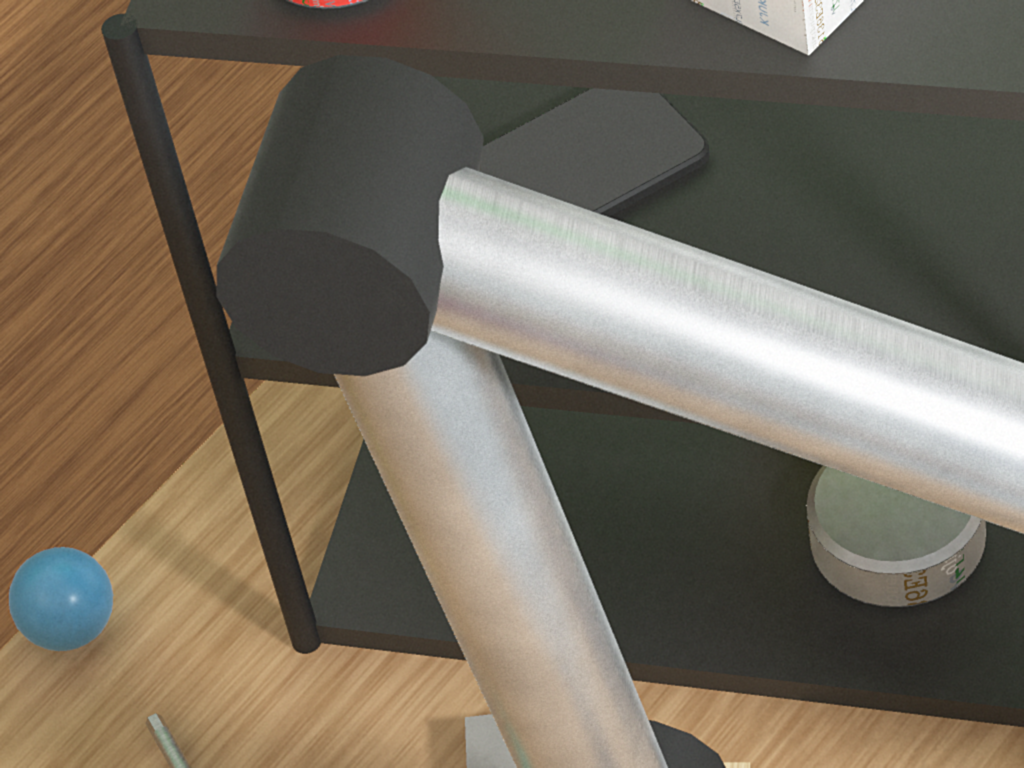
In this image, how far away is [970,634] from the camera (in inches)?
64.71

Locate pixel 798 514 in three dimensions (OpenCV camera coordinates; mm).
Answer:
(141, 64, 1704)

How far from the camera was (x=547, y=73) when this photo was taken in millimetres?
1355

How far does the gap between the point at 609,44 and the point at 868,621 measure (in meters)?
0.416

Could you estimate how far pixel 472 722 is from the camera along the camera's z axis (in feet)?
5.364

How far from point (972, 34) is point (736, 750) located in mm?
444

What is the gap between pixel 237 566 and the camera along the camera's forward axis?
1.750 m

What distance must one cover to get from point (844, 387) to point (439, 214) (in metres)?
0.149

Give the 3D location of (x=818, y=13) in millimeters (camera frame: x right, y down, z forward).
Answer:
(117, -142, 1321)

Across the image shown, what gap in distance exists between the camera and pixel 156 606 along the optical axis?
1740 millimetres

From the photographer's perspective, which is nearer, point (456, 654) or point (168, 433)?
point (456, 654)

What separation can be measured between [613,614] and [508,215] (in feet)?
1.860

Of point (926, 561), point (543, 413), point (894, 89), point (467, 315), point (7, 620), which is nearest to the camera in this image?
point (467, 315)

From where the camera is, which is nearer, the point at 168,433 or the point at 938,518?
the point at 938,518

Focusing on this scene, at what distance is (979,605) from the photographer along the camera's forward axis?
1.654 meters

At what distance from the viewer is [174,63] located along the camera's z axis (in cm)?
210.2

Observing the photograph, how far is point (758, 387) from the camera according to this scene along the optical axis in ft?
3.786
